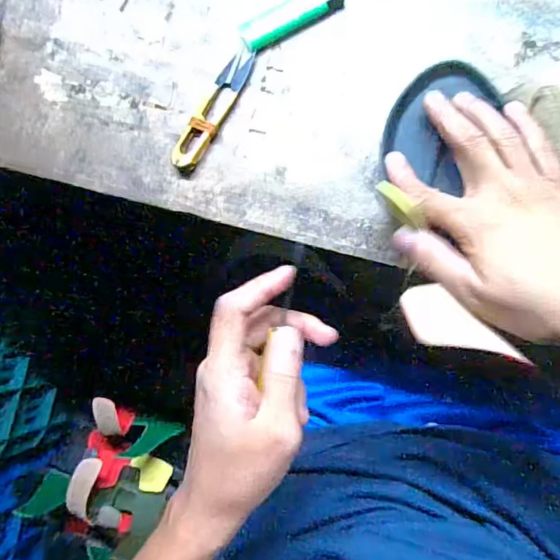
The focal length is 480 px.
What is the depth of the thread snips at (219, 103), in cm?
35.4
